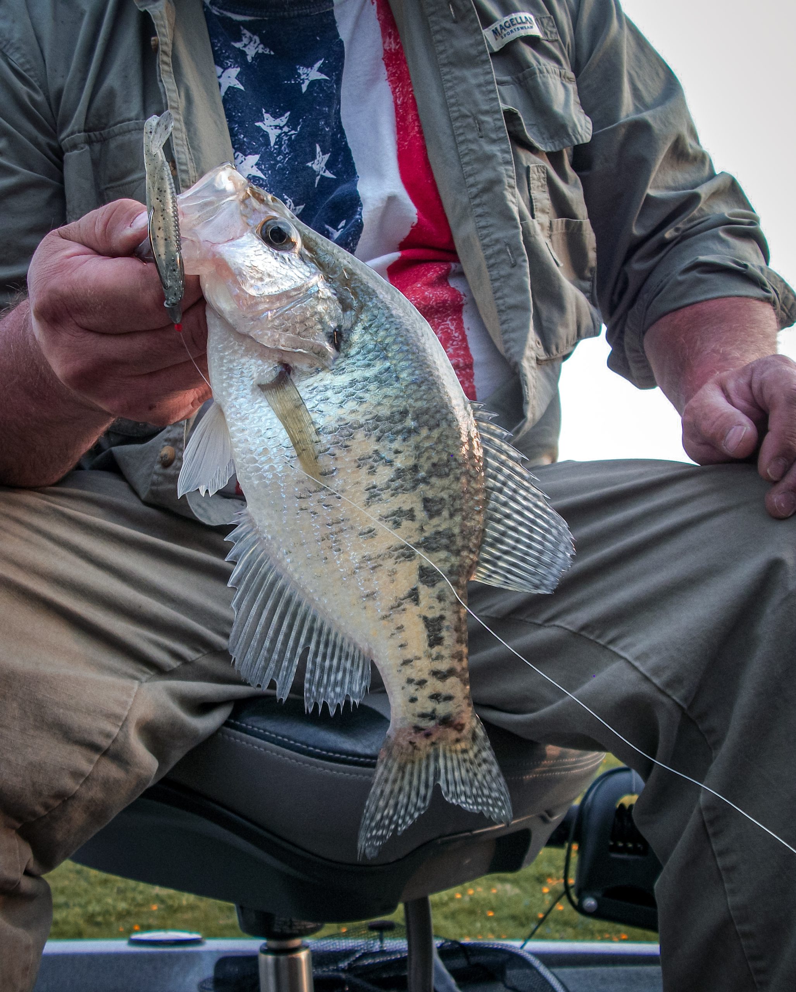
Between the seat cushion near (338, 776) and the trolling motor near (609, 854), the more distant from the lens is the trolling motor.
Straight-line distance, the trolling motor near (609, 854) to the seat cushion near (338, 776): 43.3 cm.
